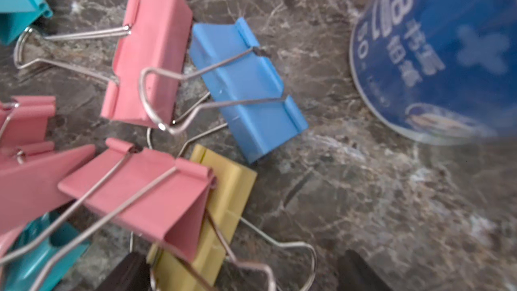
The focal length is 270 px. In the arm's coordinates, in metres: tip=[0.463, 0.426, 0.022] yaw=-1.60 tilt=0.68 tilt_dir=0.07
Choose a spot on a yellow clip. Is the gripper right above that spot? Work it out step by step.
Yellow clip: at (206, 231)
Going straight down, the gripper lands at: (242, 260)
Error right in the picture ≈ -0.011 m
Error up in the picture ≈ 0.012 m
Picture right, in the arm's axes = (cos(yaw), sin(yaw)) = (cos(-1.60), sin(-1.60)) = (-0.029, -1.000)
Picture up, in the arm's axes = (-sin(yaw), cos(yaw)) = (1.000, -0.029)
Move = error right × picture right + error up × picture up = -0.011 × (-0.029, -1.000) + 0.012 × (1.000, -0.029) = (0.012, 0.011) m
New position = tip + move = (0.463, 0.426) + (0.012, 0.011) = (0.475, 0.437) m
Distance to move = √(0.012² + 0.011²) = 0.016 m
Lined up (within 0.02 m)? 0.016 < 0.02, so yes
